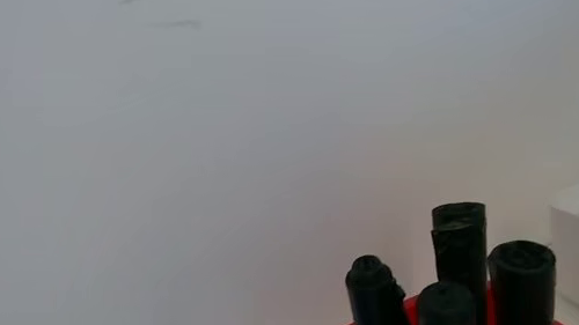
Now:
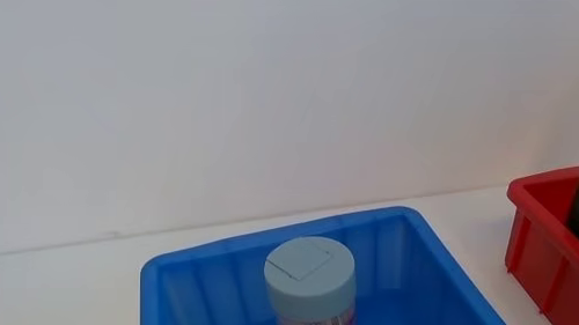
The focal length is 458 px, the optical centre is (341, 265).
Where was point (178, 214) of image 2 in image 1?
out of view
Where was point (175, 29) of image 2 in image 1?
[53, 287]
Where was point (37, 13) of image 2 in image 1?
out of view
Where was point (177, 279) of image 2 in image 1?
out of view
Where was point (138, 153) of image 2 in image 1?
out of view
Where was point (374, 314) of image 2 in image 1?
out of view
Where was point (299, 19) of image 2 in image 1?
[147, 256]
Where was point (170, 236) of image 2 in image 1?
out of view
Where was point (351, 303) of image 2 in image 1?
out of view
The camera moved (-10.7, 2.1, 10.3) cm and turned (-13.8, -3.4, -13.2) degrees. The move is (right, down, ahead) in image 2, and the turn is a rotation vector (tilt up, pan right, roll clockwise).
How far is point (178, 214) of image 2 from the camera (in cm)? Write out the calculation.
Match in image 1: out of view, so can't triangulate
Depth by eye ~ 38.2 cm
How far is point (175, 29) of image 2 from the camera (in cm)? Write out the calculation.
Match in image 1: (53, 287)
Lens distortion: small
With the camera's turn undone = (53, 287) rotated by (13.8, 3.4, 13.2) degrees = (96, 114)
Parallax in y = 114 - 29 = 85 px
Pixels from centre = 114 - 265 = -151 px
Depth = (focal length * move down - pixels from centre * move ahead) / parallax = (458 * 2.1 - (-151) * 10.3) / 85 = (961.8 - (-1555.3)) / 85 = 2517.1 / 85 = 29.6 cm
